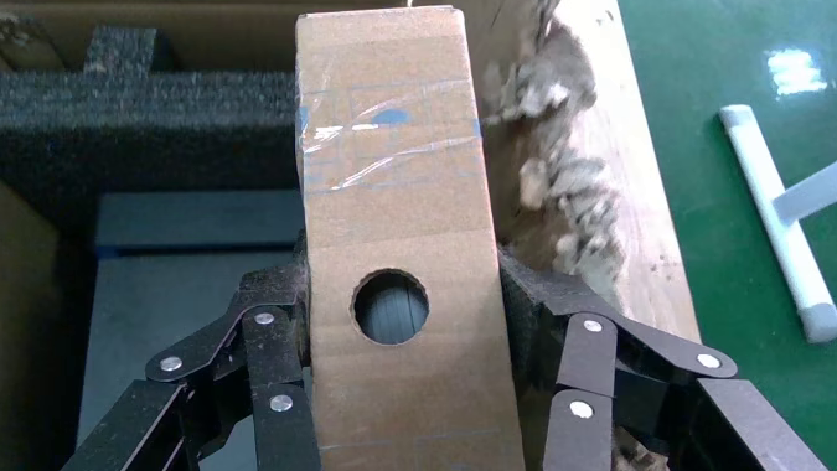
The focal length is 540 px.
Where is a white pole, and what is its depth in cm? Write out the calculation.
Location: (820, 316)
Edges: (736, 105), (828, 339)
Size in pixels = √((828 − 736)² + (339 − 105)²) = 251 px
Real size ≈ 52.4 cm
Depth = focal length × real size ÷ size in pixels = 540 × 52.4 ÷ 251 = 112.7 cm
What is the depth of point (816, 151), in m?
1.212
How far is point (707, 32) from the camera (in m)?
1.297
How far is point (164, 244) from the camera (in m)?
0.384
